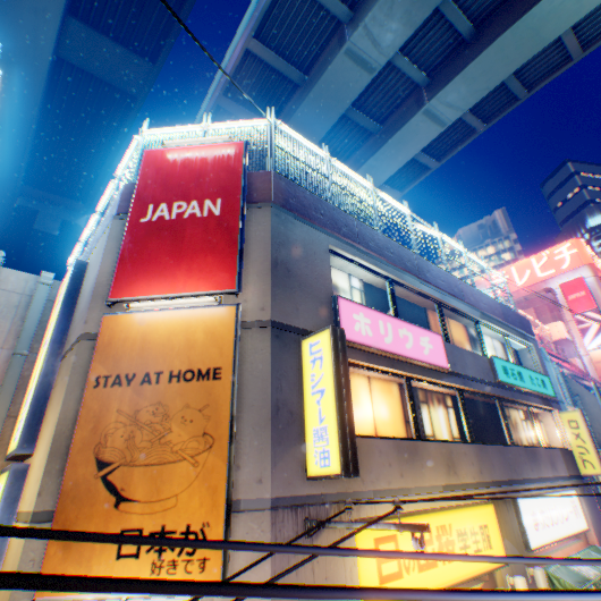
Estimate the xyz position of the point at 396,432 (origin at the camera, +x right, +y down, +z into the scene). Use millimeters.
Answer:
(2439, 3321, 9246)

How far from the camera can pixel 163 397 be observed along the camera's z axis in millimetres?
6411

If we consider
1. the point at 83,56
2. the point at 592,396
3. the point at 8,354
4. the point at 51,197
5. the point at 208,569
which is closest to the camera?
the point at 208,569

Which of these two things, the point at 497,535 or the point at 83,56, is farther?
the point at 83,56

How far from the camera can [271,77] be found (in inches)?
732

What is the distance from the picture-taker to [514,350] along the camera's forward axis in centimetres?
1705

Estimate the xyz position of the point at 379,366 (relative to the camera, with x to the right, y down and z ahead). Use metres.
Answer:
(1.93, 1.60, 8.85)

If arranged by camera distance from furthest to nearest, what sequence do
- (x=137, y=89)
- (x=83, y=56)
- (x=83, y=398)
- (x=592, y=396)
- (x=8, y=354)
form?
1. (x=592, y=396)
2. (x=137, y=89)
3. (x=83, y=56)
4. (x=8, y=354)
5. (x=83, y=398)

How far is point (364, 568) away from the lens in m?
6.55

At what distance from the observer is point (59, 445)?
644cm

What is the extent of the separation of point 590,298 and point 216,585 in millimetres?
54534

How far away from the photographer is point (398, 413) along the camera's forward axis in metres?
9.59

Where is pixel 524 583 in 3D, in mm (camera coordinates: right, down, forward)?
(5539, 6956, 9071)

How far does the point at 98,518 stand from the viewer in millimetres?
5687

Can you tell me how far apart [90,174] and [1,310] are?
20.0m

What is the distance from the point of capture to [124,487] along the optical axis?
19.2ft

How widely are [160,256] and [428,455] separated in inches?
301

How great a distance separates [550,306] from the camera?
46671mm

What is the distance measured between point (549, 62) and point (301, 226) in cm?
1927

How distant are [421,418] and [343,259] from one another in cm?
496

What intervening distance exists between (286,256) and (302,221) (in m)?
1.36

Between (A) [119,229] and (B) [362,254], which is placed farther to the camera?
(B) [362,254]
